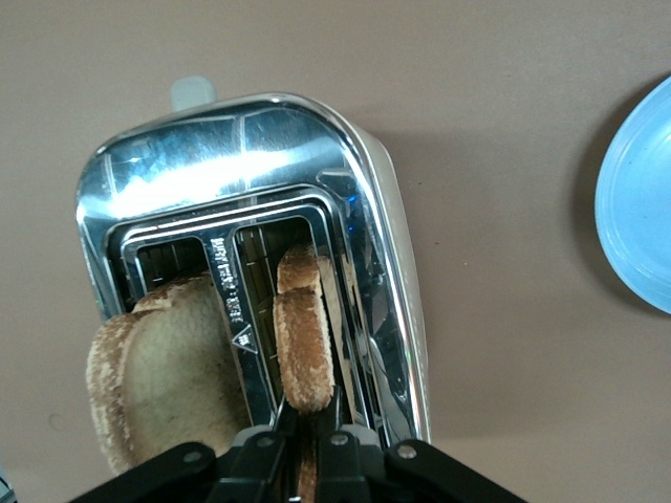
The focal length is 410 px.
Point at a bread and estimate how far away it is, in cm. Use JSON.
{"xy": [161, 374], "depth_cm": 17.3}
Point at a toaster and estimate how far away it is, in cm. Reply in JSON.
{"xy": [211, 188], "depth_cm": 18.0}
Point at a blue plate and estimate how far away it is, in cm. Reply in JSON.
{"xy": [632, 201], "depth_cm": 30.6}
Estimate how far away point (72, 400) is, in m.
0.46
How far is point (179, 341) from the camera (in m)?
0.19
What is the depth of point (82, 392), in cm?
45.3
